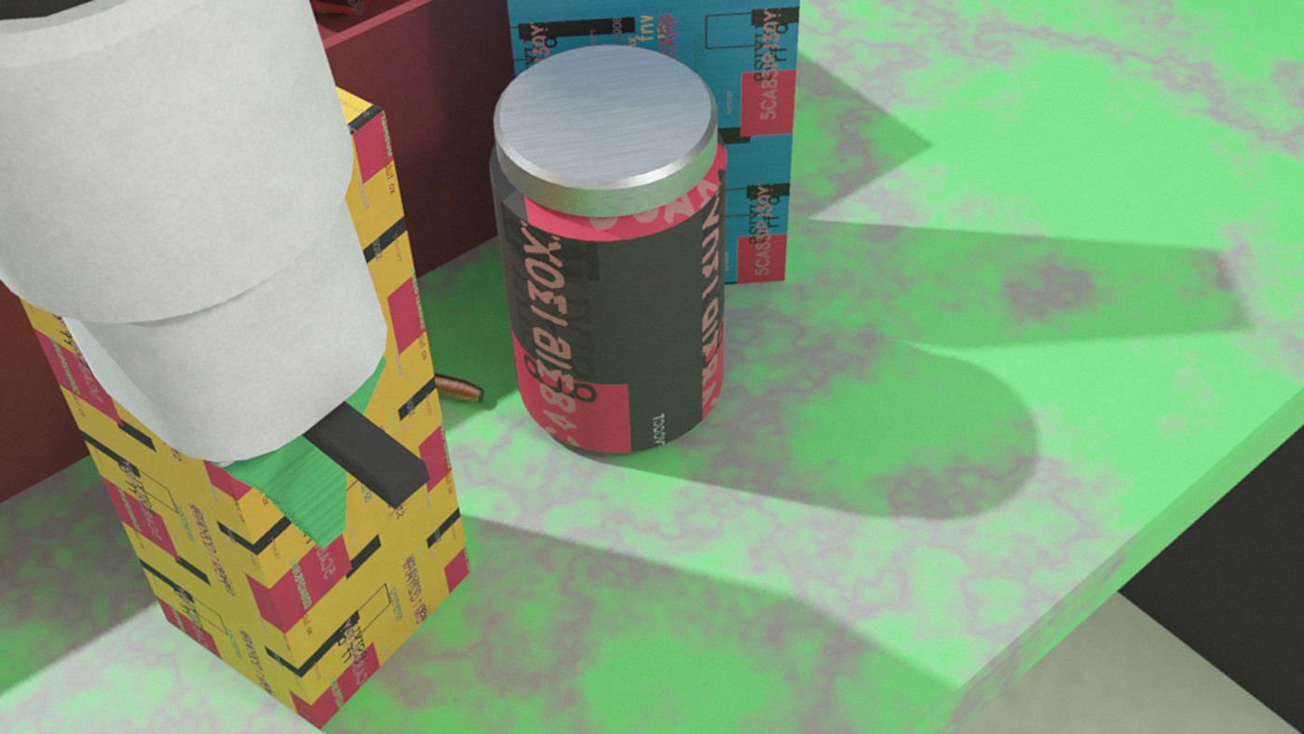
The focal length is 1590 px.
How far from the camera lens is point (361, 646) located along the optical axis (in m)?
0.49

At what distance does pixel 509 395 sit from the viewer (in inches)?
23.14

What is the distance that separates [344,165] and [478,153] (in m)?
0.36

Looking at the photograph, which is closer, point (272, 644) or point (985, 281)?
point (272, 644)

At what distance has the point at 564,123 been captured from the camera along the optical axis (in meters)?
0.49

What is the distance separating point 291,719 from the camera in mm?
500

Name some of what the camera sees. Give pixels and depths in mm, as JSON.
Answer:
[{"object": "jar", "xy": [612, 244], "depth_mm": 485}]

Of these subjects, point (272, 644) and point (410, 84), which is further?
point (410, 84)

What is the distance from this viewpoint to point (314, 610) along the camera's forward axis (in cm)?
46.2

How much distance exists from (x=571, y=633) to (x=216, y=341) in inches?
11.18

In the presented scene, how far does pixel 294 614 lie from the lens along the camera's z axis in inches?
17.89

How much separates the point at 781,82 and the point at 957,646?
0.20 metres

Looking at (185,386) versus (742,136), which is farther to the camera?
(742,136)

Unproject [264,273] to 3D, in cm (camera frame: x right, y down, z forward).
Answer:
(-6.0, -1.4, 24.6)

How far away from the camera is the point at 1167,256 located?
62.8 cm

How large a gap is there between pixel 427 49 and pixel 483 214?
0.289 ft

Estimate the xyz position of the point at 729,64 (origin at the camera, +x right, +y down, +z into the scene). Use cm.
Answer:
(2.7, -10.3, 54.3)

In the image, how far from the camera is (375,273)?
0.41m
